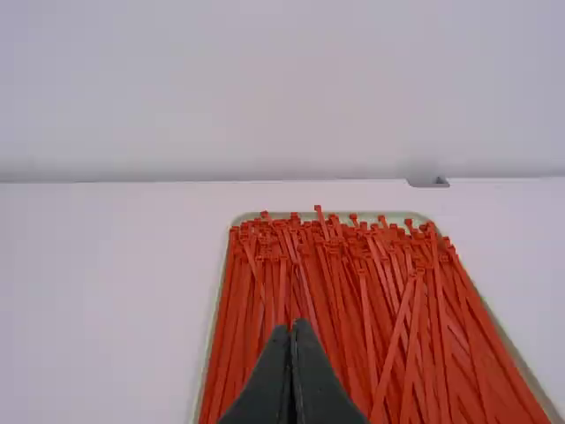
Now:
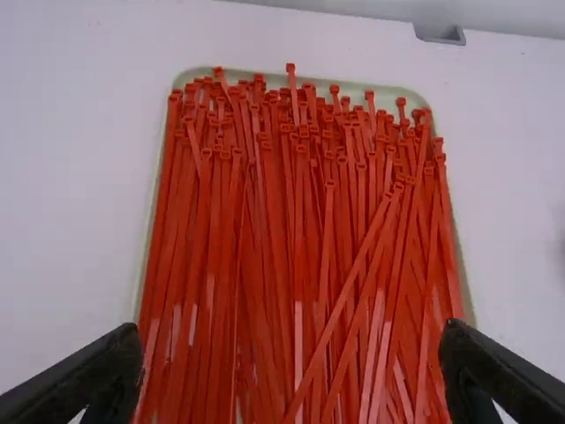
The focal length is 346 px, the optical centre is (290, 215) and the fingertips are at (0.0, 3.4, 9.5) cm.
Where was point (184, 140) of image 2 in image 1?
[241, 255]
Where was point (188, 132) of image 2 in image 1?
[244, 248]
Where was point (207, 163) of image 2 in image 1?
[260, 266]
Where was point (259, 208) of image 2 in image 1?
[305, 293]
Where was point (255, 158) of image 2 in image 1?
[297, 261]
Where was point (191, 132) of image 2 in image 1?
[246, 248]
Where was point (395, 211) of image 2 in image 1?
[422, 287]
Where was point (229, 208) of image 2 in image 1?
[280, 295]
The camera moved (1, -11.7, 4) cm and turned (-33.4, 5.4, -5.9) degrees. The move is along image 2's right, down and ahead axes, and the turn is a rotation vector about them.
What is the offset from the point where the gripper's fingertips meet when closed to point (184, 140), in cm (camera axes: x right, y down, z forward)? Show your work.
Match in image 1: (241, 255)
Lens distortion: small
With the camera's turn undone = (241, 255) rotated by (33.4, -5.4, 5.9) degrees = (206, 31)
Disparity in y = 31 - 140 = -109 px
Pixels from centre = 31 - 215 = -184 px
Depth = (focal length × move down - pixels from centre × move ahead) / disparity = (346 × (-11.7) - (-184) × 4) / (-109) = (-4048.2 - (-736)) / (-109) = -3312.2 / (-109) = 30.4 cm
Right of the camera = (x - centre x) × depth / focal length = (184 - 290) × 30.4 / 346 = -9.3 cm
Down from the camera = (y - centre y) × depth / focal length = (140 - 215) × 30.4 / 346 = -6.6 cm
From the fingertips = (right, down, depth) - fingertips = (-9.3, -6.6, 30.4) - (0.0, 3.4, 9.5) = (-9.3, -10.0, 20.9) cm
Between the fingers? no
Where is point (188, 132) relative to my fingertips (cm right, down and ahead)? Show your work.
Match in image 1: (244, 248)
Lens distortion: small
With the camera's turn undone = (244, 248) rotated by (33.4, -5.4, 5.9) degrees = (209, 22)
Disparity in y = 22 - 132 = -110 px
Pixels from centre = 22 - 215 = -193 px
Depth = (focal length × move down - pixels from centre × move ahead) / disparity = (346 × (-11.7) - (-193) × 4) / (-110) = (-4048.2 - (-772)) / (-110) = -3276.2 / (-110) = 29.8 cm
Right of the camera = (x - centre x) × depth / focal length = (188 - 290) × 29.8 / 346 = -8.8 cm
Down from the camera = (y - centre y) × depth / focal length = (132 - 215) × 29.8 / 346 = -7.1 cm
From the fingertips = (right, down, depth) - fingertips = (-8.8, -7.1, 29.8) - (0.0, 3.4, 9.5) = (-8.8, -10.5, 20.3) cm
Between the fingers? no
